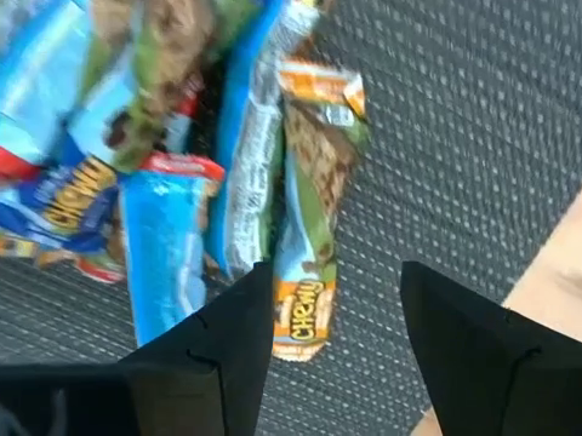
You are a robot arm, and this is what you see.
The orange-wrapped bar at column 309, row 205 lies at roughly 0.161 m from the camera.
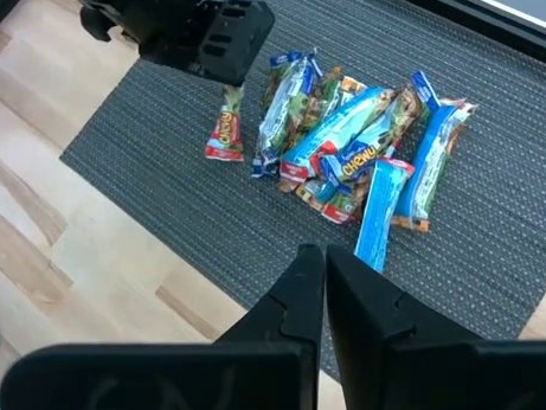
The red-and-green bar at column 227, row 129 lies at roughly 0.371 m from the camera.
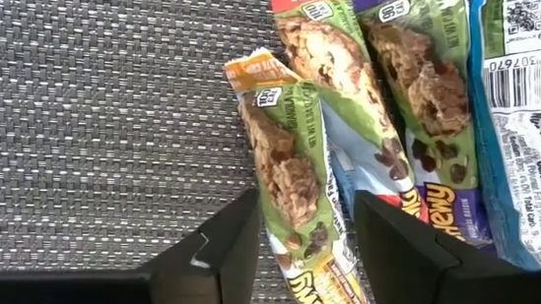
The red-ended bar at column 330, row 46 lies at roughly 0.107 m from the camera.
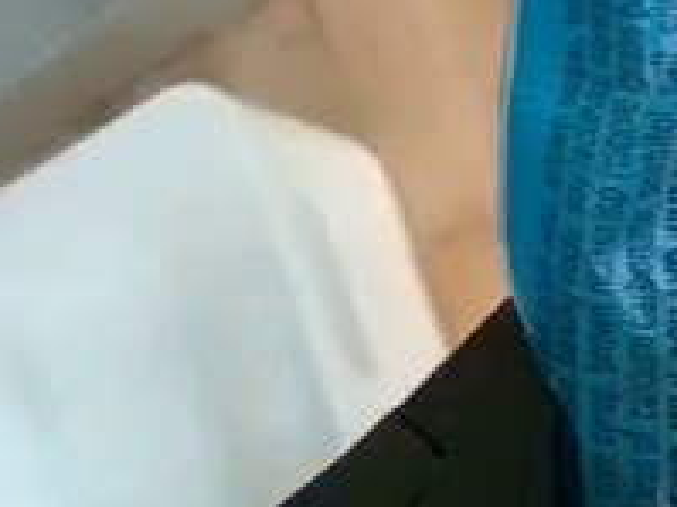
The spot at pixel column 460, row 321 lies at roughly 0.375 m from the camera.
